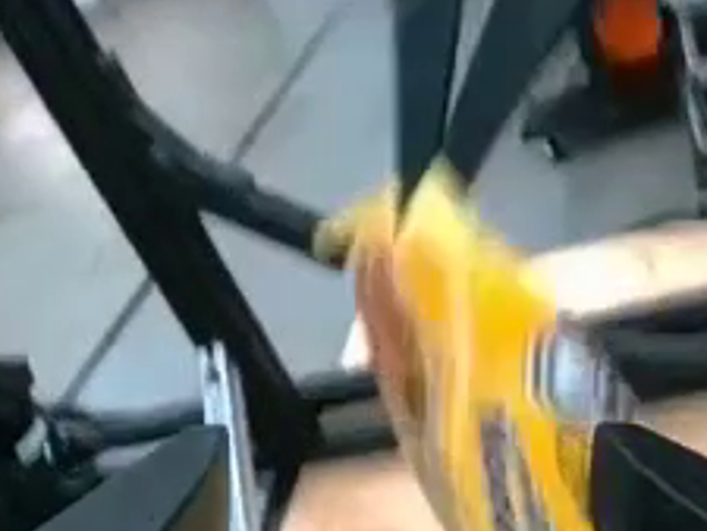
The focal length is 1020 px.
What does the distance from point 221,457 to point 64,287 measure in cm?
346.0

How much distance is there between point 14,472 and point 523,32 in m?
0.669

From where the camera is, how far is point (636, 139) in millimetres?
2655

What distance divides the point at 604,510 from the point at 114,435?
710mm

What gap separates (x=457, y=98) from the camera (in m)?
0.193

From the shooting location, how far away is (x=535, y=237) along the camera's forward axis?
2.463m

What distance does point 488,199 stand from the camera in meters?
2.729

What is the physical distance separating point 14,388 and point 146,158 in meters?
0.289

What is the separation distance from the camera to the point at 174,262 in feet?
1.954

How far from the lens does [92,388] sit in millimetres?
2801

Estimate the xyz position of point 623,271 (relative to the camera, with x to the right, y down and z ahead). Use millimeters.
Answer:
(180, 5, 691)

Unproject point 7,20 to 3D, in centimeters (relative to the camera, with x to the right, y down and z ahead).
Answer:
(-18.2, -12.8, 52.8)

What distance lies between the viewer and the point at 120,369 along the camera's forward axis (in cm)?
286.5

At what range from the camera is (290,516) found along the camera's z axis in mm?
639

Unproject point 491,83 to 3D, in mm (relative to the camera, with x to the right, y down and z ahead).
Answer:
(25, -33, 189)

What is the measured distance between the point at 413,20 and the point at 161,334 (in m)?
2.825

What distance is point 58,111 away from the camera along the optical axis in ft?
1.802
